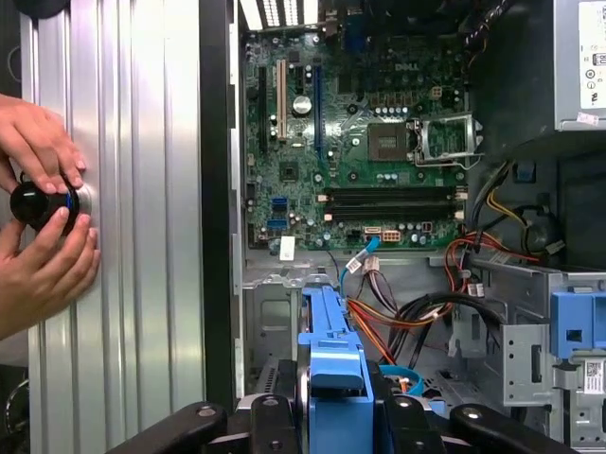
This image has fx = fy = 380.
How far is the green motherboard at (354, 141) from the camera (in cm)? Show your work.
Actual size ≈ 21.9 cm
Edges: (354, 248), (355, 52)
Apparent size = √((355 − 354)² + (248 − 52)²) = 196 px
Depth = focal length × actual size ÷ apparent size = 380 × 21.9 ÷ 196 = 42.5 cm
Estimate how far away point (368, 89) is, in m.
0.415
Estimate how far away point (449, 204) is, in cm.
40.8
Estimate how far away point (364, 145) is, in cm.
41.6
